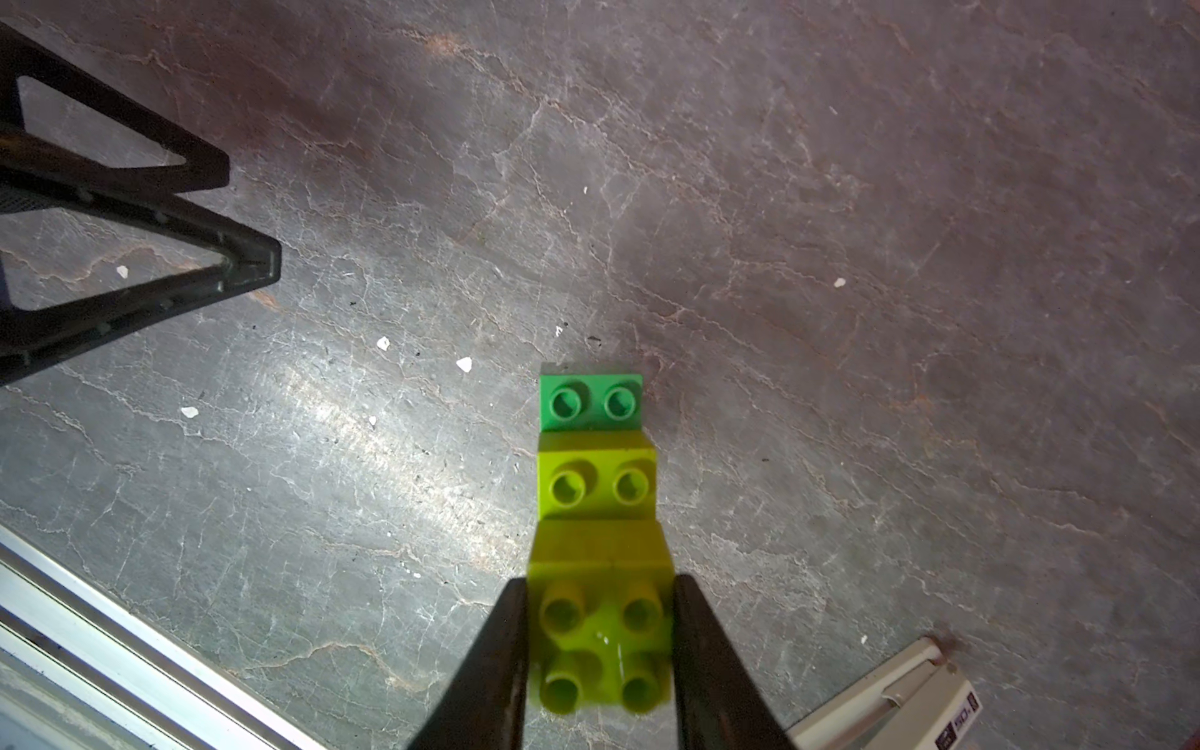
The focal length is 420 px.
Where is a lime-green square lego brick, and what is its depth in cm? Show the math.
Position in the image: (597, 470)
Edges: (537, 475), (655, 474)
Size in pixels = sqrt((655 - 537)^2 + (475 - 474)^2) = 118 px
True size ≈ 2.9 cm
Distance from the camera = focal length * true size / size in pixels = 420 * 2.9 / 118 = 10.3 cm
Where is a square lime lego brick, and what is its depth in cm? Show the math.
Position in the image: (602, 571)
Edges: (529, 616), (672, 616)
Size in pixels = 672 - 529 = 143 px
True size ≈ 2.9 cm
Distance from the camera = focal length * true size / size in pixels = 420 * 2.9 / 143 = 8.5 cm
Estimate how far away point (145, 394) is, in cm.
24.1
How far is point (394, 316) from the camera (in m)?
0.250
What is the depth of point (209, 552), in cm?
25.3
